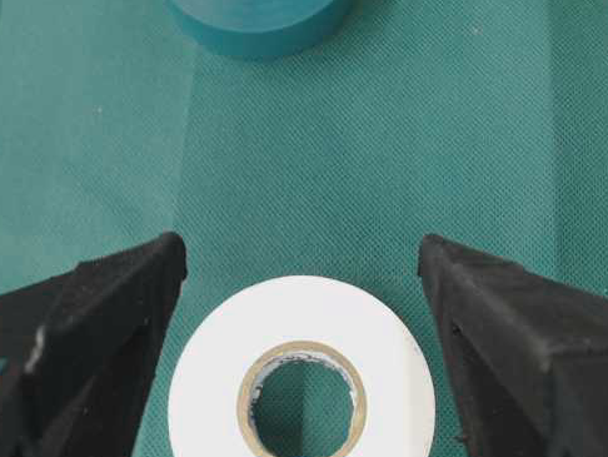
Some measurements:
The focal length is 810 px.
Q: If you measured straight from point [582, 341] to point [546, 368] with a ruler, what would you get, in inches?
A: 0.2 in
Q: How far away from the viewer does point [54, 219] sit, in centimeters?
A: 27.0 cm
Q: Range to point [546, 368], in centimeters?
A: 9.2 cm
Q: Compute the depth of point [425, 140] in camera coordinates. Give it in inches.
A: 10.7 in
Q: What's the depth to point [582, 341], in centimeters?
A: 9.4 cm
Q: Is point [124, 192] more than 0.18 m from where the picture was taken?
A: yes
